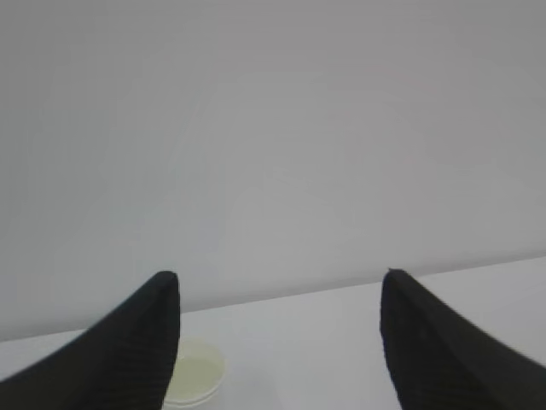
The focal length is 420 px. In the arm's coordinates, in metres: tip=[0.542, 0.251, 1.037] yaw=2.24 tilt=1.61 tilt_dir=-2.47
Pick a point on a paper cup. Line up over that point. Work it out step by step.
Paper cup: at (197, 379)
Where the gripper would land: below the picture
Gap right in the picture ≈ -0.070 m
Gap up in the picture ≈ 0.202 m
Picture right, in the arm's axes = (cos(yaw), sin(yaw)) = (cos(2.24), sin(2.24)) = (-0.620, 0.784)
Picture up, in the arm's axes = (-sin(yaw), cos(yaw)) = (-0.784, -0.620)
Move = gap right × picture right + gap up × picture up = -0.070 × (-0.620, 0.784) + 0.202 × (-0.784, -0.620) = (-0.115, -0.180) m
Target = tip + move = (0.542, 0.251) + (-0.115, -0.180) = (0.427, 0.071) m
Length of the move = √((-0.115)² + (-0.180)²) = 0.214 m
Lined up before moving (within 0.02 m)? 0.214 ≥ 0.02, so no
